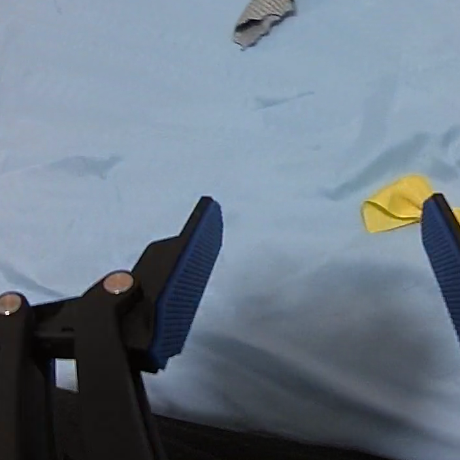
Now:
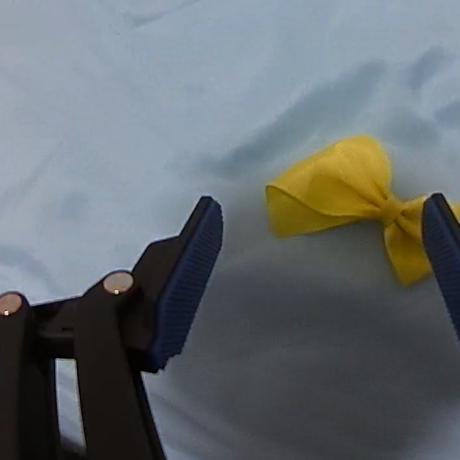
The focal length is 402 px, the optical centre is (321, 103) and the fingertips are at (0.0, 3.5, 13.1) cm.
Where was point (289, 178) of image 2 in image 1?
[377, 197]
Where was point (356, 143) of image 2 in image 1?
[413, 178]
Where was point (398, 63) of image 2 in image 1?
[435, 133]
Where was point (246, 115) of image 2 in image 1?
[347, 163]
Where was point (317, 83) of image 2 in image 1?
[389, 144]
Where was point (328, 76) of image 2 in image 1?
[395, 140]
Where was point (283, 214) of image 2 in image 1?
[374, 218]
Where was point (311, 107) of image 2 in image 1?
[386, 158]
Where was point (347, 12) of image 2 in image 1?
[404, 100]
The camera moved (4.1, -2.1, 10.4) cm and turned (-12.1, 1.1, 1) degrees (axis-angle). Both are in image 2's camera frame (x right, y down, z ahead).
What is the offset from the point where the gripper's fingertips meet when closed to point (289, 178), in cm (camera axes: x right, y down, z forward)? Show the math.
Match in image 1: (377, 197)
Lens distortion: small
Corrected for the turn = (377, 197) rotated by (12.1, -1.1, -1) degrees = (369, 109)
Shift in x = 369 - 289 = 80 px
Pixels from centre = 369 - 321 = 48 px
Depth = (focal length · move right - pixels from centre · move ahead) / shift = (402 · 4.1 - 48 · 10.4) / 80 = (1648.2 - 499.2) / 80 = 1149 / 80 = 14.4 cm
Right of the camera = (x - centre x) · depth / focal length = (289 - 321) · 14.4 / 402 = -1.1 cm
Down from the camera = (y - centre y) · depth / focal length = (178 - 103) · 14.4 / 402 = 2.7 cm
From the fingertips = (right, down, depth) - fingertips = (-1.1, 2.7, 14.4) - (0.0, 3.5, 13.1) = (-1.1, -0.8, 1.3) cm
If I closed now, would that point be between the fingertips? no
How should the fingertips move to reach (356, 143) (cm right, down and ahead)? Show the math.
Match in image 1: (413, 178)
Lens distortion: small
Corrected for the turn = (413, 178) rotated by (12.1, -1.1, -1) degrees = (404, 91)
Shift in y = 91 - 143 = -52 px
Pixels from centre = 91 - 103 = -12 px
Depth = (focal length · move down - pixels from centre · move ahead) / shift = (402 · (-2.1) - (-12) · 10.4) / (-52) = (-844.2 - (-124.8)) / (-52) = -719.4 / (-52) = 13.8 cm
Right of the camera = (x - centre x) · depth / focal length = (356 - 321) · 13.8 / 402 = 1.2 cm
Down from the camera = (y - centre y) · depth / focal length = (143 - 103) · 13.8 / 402 = 1.4 cm
From the fingertips = (right, down, depth) - fingertips = (1.2, 1.4, 13.8) - (0.0, 3.5, 13.1) = (1.2, -2.1, 0.7) cm
If I closed now, would that point be between the fingertips? no
